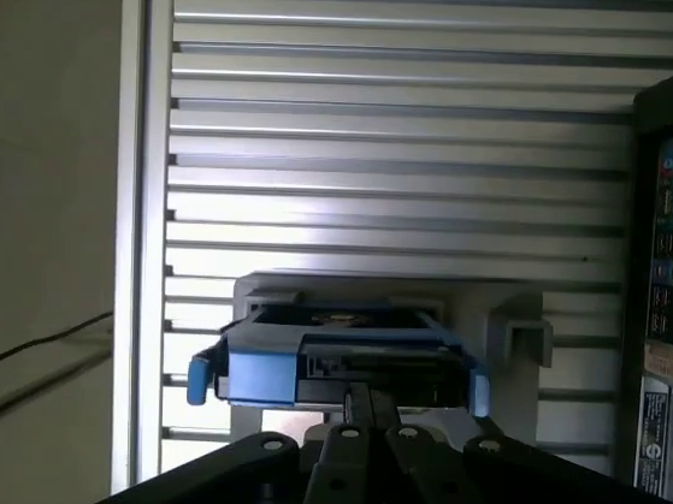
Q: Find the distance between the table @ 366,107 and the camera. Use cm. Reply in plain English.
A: 33.3 centimeters, roughly.
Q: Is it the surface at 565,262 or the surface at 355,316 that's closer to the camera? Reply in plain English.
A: The closer one is the surface at 355,316.
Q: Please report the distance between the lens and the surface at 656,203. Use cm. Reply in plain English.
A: About 30.8 centimeters from the camera.
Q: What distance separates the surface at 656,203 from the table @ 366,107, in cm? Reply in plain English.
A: It comes to 20.3 centimeters.
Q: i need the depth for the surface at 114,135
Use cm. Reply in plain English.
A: Somewhere near 113.8 centimeters.
